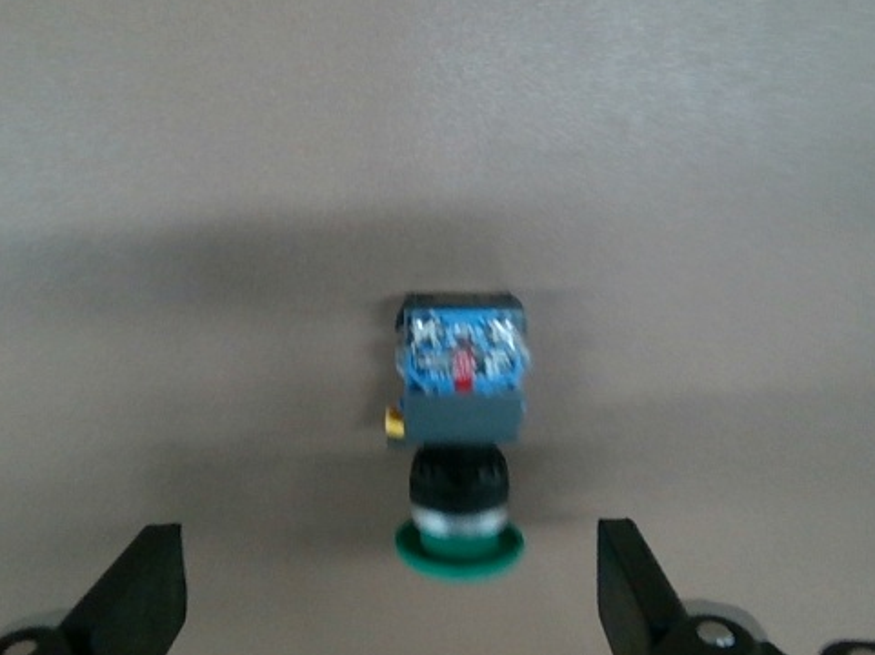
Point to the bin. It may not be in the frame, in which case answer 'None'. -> None
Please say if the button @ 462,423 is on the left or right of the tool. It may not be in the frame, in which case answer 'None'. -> Right!
